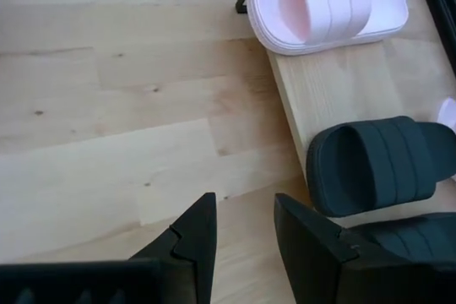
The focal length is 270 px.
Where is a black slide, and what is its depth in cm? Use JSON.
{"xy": [379, 160], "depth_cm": 26.1}
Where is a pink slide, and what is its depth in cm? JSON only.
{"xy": [301, 26], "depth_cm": 27.8}
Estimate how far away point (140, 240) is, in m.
0.255
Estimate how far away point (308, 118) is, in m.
0.307
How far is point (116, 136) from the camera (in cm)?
26.6
